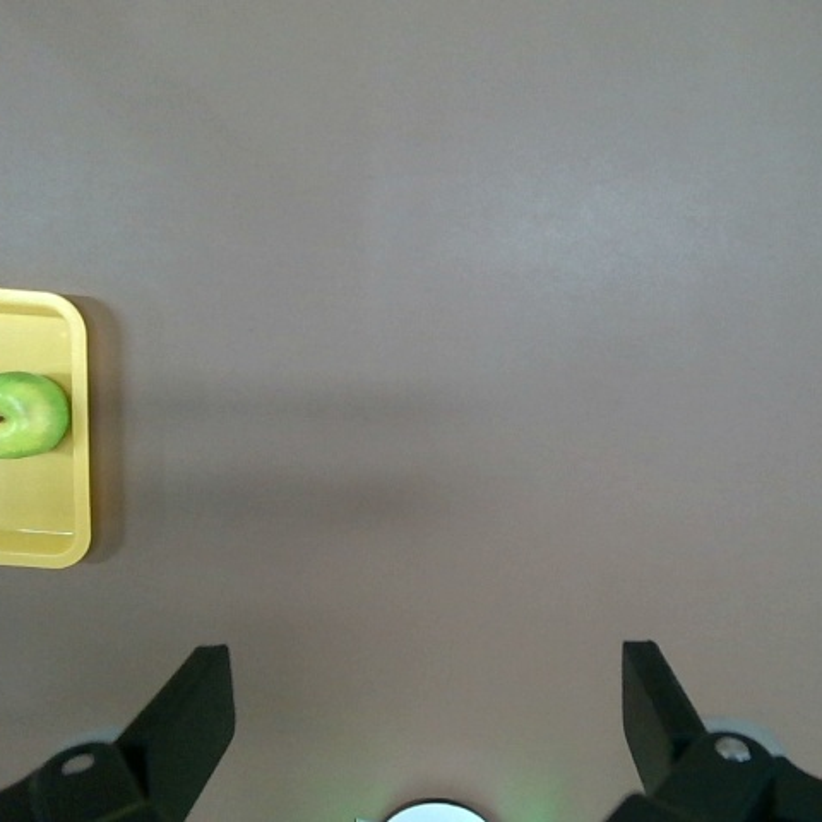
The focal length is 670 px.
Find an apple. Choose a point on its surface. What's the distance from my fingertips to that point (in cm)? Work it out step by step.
Where the fingertips would meet: pixel (427, 655), depth ≈ 16.4 cm
Apple: pixel (12, 411), depth ≈ 56.6 cm
Forward = object depth - fingertip depth = 56.6 - 16.4 = 40.2 cm
Right of the fingertips ≈ -38.5 cm
Down from the fingertips ≈ -6.1 cm
Total distance = sqrt(forward^2 + right^2 + down^2) = sqrt(40.2^2 + (-38.5)^2 + (-6.1)^2) = 56.0 cm
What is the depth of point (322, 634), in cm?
67.7
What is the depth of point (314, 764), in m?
0.70
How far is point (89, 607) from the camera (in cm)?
67.3
